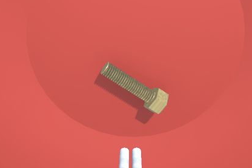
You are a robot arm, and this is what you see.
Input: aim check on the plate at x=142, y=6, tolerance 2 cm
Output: no
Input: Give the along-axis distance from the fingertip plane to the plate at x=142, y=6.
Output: 6.8 cm ahead.
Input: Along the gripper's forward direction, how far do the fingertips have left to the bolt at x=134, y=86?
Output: 5.8 cm along the approach axis.
